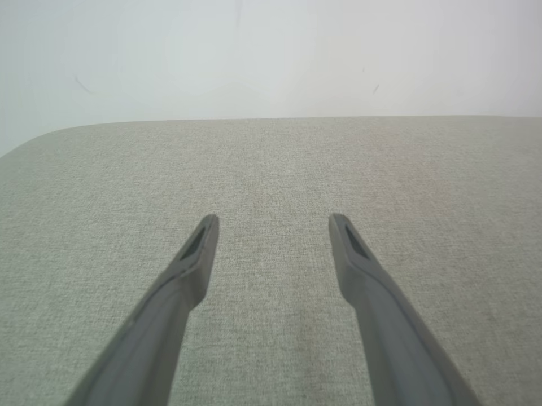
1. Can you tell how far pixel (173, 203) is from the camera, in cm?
23.5 cm
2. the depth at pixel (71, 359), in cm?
14.1 cm
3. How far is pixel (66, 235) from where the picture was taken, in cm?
20.8 cm
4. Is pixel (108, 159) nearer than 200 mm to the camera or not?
no
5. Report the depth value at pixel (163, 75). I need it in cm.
54.1 cm
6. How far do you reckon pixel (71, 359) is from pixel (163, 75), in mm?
532 mm
